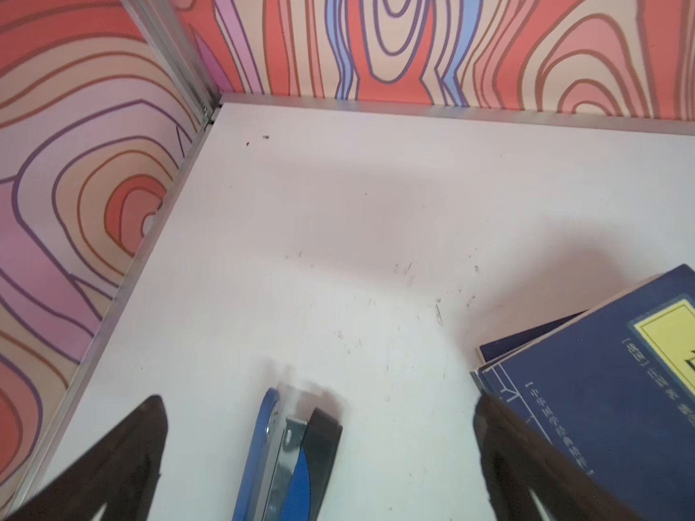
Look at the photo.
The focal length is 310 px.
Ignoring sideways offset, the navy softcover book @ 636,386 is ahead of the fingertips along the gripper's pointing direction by 6 cm.
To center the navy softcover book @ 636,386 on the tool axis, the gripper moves 19 cm right and 7 cm down.
